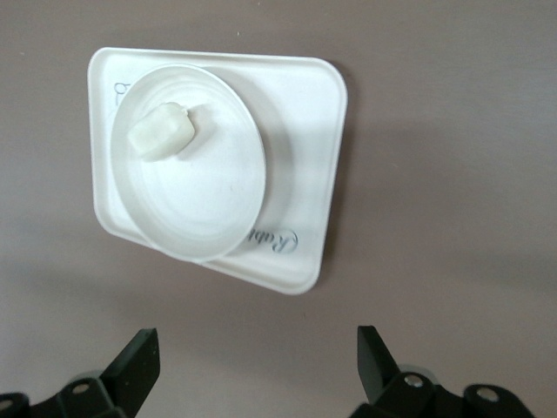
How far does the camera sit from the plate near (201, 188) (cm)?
36.2 cm
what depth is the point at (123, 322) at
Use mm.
475 mm
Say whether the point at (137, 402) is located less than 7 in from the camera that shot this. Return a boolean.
True
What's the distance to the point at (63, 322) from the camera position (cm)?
54.0 cm
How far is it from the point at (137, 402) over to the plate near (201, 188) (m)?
0.256 m
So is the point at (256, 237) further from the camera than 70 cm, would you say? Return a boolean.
False
